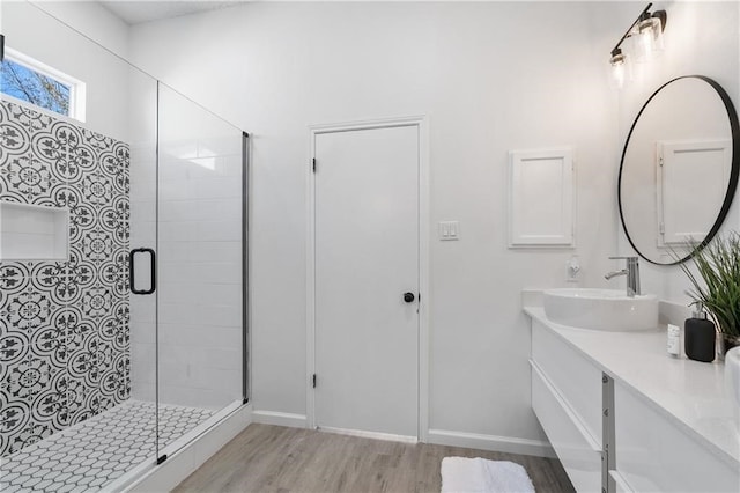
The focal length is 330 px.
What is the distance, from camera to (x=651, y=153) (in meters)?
1.52

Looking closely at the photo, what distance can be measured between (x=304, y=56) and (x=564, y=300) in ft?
7.09

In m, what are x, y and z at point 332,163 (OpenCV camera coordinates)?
(-0.25, -0.54, 2.14)

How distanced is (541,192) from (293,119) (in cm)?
166

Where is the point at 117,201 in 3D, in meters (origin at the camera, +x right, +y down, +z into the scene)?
(-1.65, -0.29, 2.13)

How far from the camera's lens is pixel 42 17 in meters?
1.87

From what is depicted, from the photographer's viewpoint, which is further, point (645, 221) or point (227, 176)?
point (227, 176)

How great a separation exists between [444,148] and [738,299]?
4.71 ft

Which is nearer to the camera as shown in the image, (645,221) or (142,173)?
(645,221)

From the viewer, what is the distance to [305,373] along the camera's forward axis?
2.18m

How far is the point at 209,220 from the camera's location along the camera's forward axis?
223 cm

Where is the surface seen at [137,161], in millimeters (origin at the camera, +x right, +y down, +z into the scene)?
(-1528, -557, 2137)

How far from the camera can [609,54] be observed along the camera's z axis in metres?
1.85

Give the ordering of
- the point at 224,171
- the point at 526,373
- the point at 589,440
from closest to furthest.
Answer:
1. the point at 589,440
2. the point at 526,373
3. the point at 224,171

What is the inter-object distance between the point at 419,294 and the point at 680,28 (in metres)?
1.71

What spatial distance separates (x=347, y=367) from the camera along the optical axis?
2.11 metres

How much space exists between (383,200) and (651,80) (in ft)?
4.78

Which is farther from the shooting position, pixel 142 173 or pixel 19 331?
pixel 142 173

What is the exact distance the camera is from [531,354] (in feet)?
6.24

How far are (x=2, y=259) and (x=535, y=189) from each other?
9.36ft

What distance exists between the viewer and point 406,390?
2029 millimetres

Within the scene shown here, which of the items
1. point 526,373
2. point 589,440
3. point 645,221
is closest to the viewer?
point 589,440

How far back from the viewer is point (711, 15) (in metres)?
1.22
